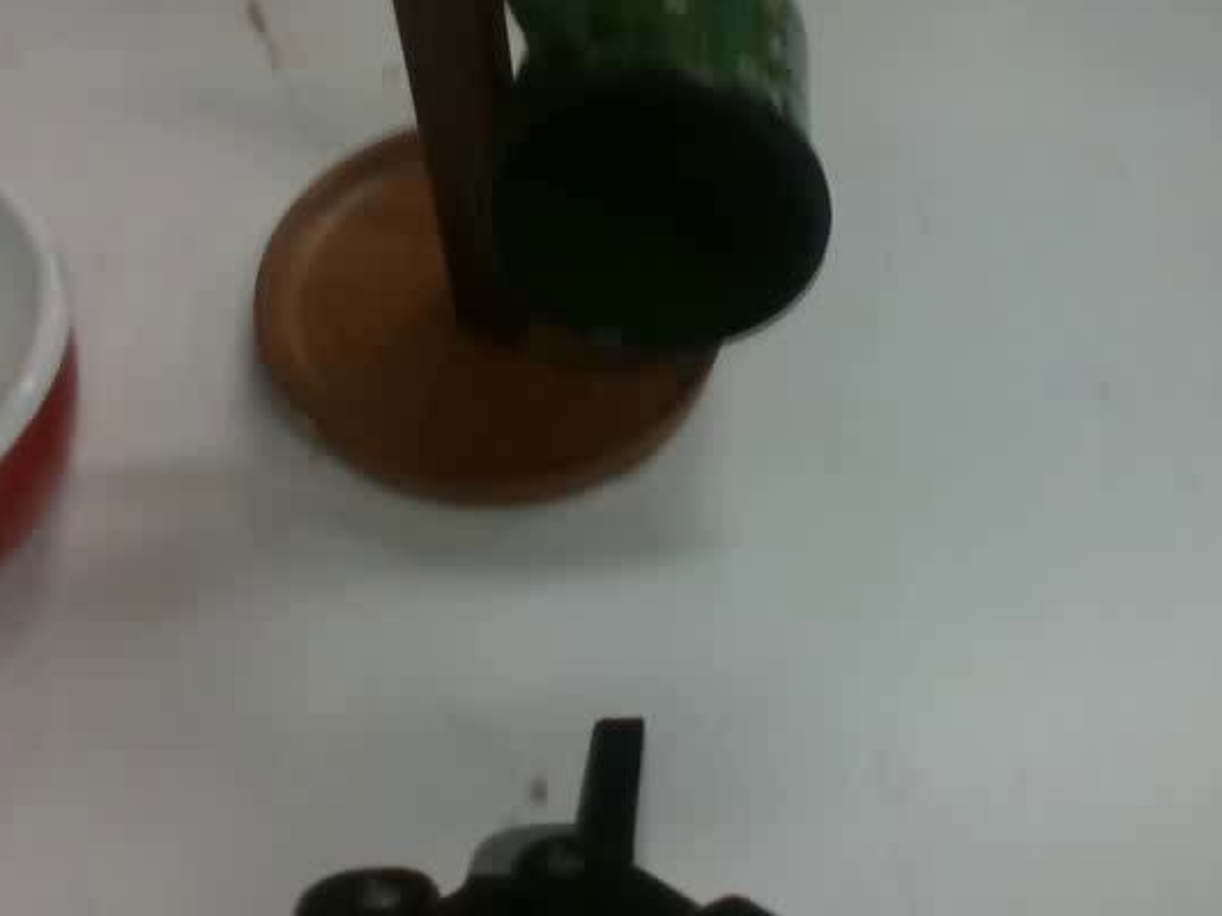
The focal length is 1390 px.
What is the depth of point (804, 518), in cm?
42.4
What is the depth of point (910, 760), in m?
0.387
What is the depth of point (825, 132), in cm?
50.2
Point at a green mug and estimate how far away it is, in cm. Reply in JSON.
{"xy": [657, 178], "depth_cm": 38.8}
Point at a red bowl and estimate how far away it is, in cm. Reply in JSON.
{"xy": [12, 399], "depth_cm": 38.7}
